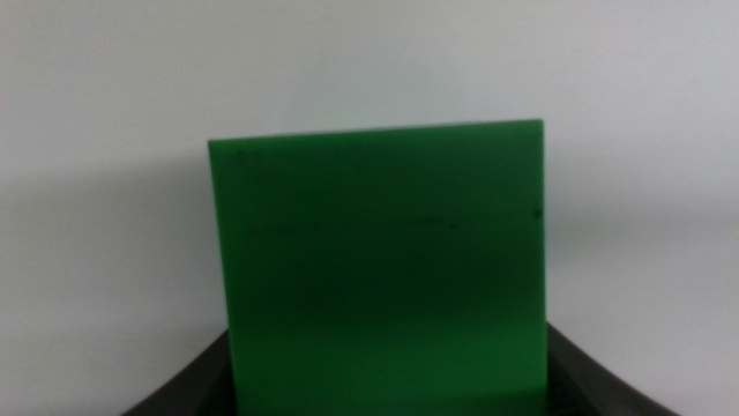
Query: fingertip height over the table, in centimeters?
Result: 1.5
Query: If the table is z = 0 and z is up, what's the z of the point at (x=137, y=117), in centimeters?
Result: 0.0
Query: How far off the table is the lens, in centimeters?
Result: 12.8
